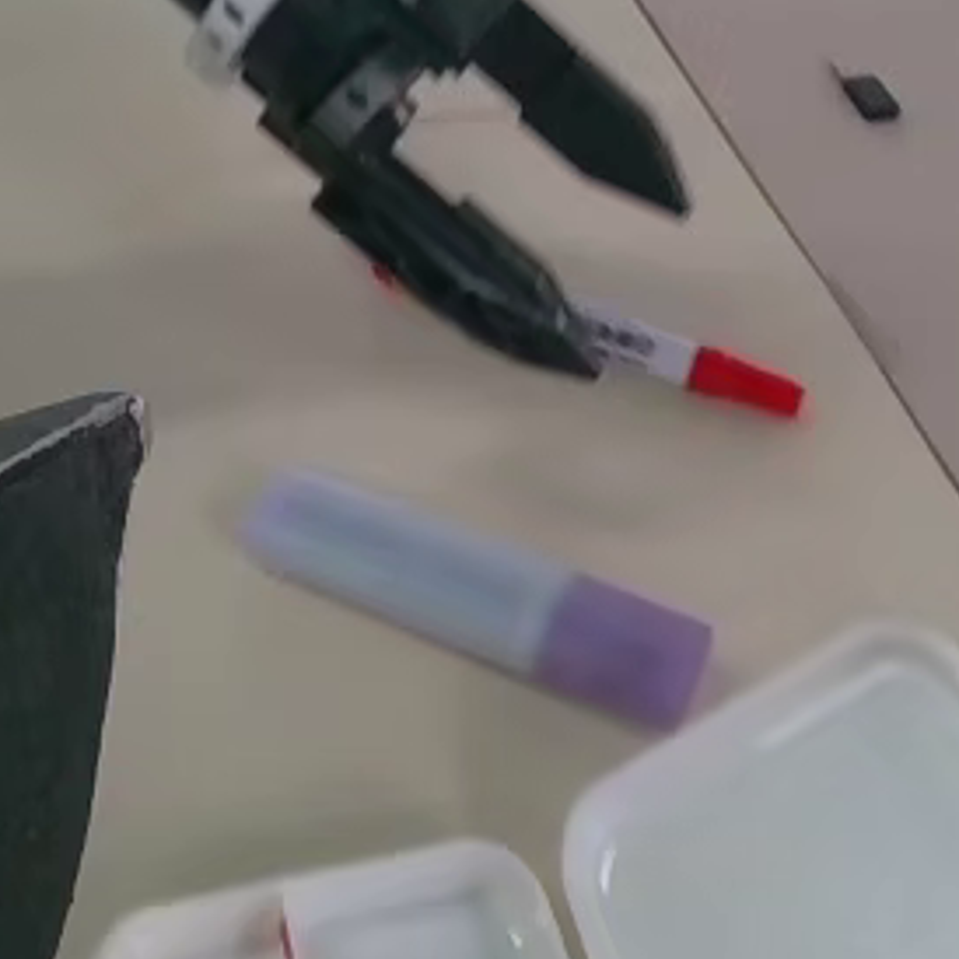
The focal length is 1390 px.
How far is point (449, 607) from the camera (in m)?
0.311
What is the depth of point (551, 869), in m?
0.276
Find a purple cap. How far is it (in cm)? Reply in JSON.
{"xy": [628, 656], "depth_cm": 29.8}
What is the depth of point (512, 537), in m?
0.337
